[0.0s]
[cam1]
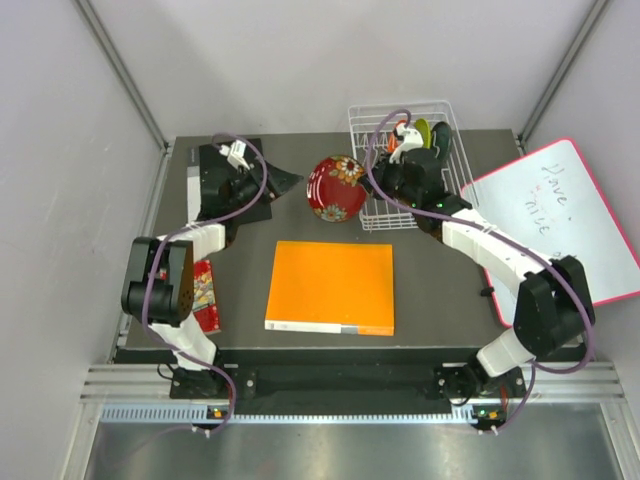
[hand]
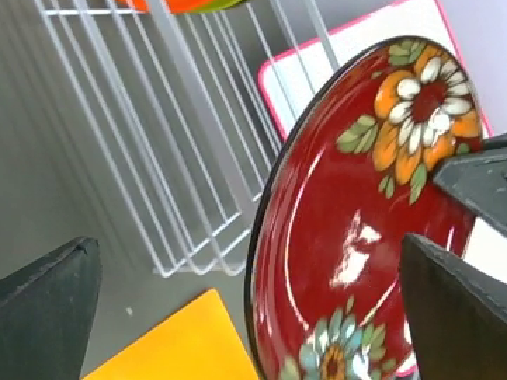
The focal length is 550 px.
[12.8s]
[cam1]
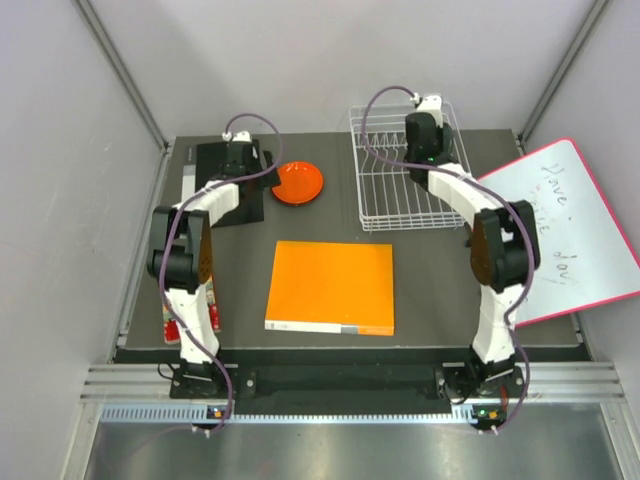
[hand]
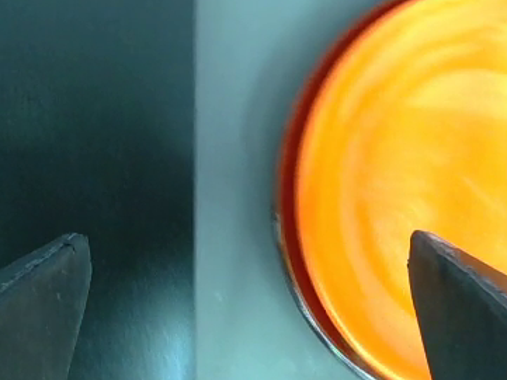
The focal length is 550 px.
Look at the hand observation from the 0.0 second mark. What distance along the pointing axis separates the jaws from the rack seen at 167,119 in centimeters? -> ~26.3 centimetres.
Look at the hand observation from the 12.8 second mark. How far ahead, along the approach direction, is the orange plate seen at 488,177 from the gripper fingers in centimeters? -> ~5.7 centimetres.
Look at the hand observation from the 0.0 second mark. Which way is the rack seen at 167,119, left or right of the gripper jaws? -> Left.
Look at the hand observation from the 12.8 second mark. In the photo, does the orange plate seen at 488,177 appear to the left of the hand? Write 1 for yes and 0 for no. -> 0
